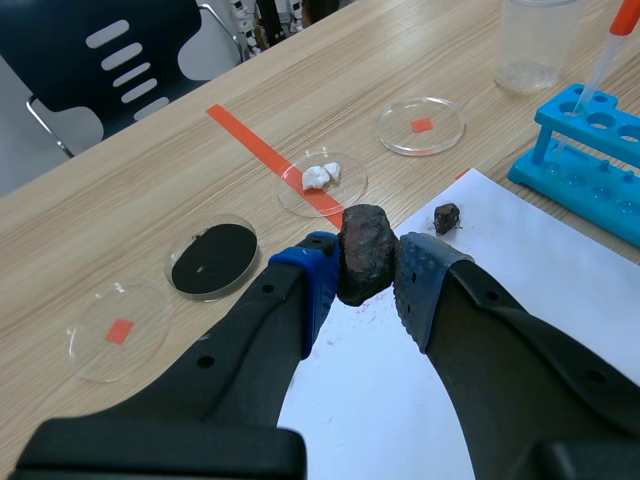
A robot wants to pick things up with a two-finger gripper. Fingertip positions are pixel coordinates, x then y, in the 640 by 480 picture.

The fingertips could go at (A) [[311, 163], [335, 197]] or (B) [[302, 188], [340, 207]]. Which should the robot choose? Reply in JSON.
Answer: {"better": "A", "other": "finger_hits_object"}

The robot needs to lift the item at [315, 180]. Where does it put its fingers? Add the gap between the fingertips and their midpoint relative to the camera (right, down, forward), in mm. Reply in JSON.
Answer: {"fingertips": [[294, 194], [349, 164]], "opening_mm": 64, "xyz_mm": [-2, -68, 391]}

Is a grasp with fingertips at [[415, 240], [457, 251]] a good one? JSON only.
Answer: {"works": false, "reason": "misses"}

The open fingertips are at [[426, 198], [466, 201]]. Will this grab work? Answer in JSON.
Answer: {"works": false, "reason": "misses"}

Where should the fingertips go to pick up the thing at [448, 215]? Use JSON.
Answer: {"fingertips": [[420, 221], [471, 226]]}

